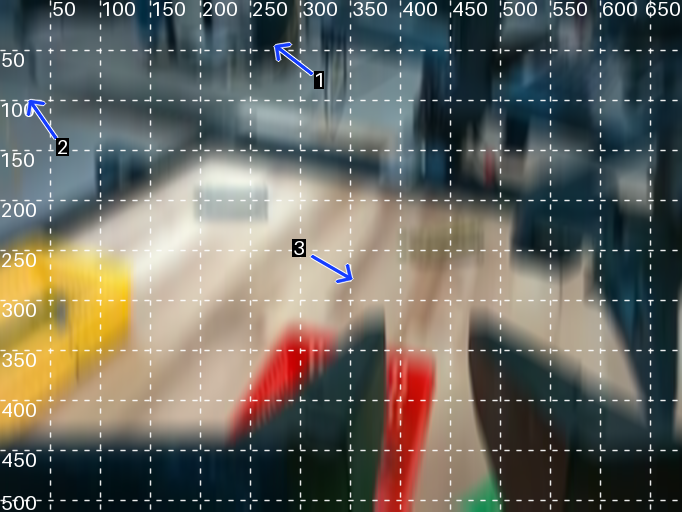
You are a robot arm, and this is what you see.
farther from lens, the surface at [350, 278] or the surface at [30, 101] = surface at [30, 101]
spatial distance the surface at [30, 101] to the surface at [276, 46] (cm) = 200
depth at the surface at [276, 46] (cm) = 432
